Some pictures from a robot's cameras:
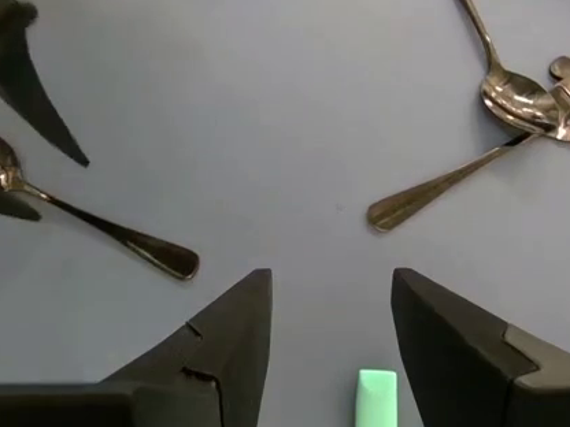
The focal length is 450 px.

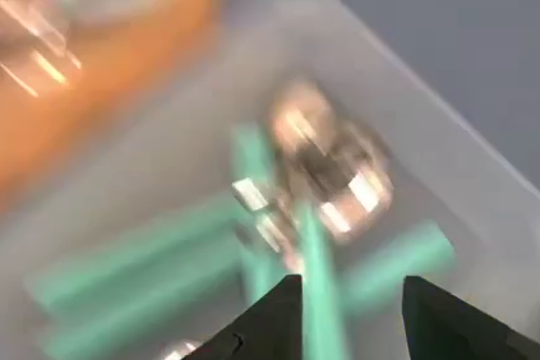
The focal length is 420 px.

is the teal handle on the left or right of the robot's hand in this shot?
left

